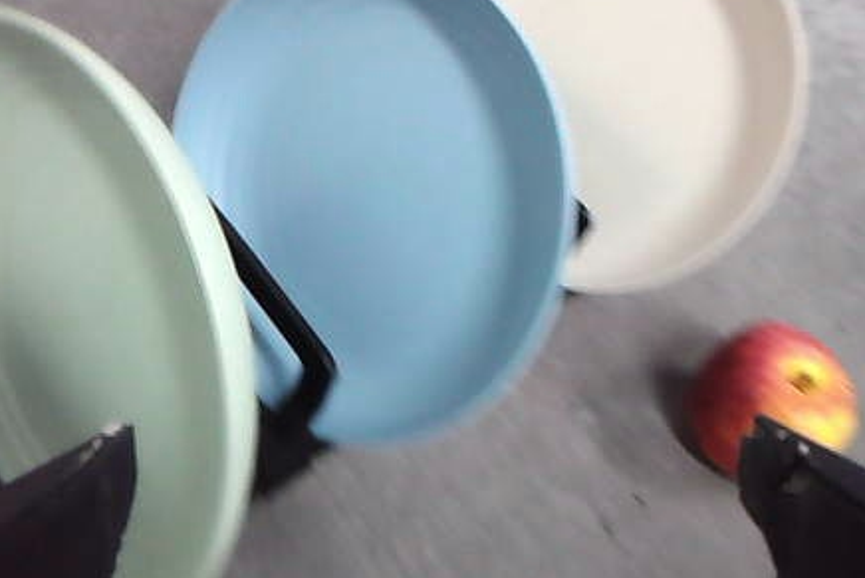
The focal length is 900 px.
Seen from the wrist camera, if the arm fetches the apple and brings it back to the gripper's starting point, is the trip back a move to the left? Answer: yes
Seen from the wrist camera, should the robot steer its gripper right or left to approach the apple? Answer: right
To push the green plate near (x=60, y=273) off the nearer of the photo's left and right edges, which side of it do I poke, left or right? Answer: right
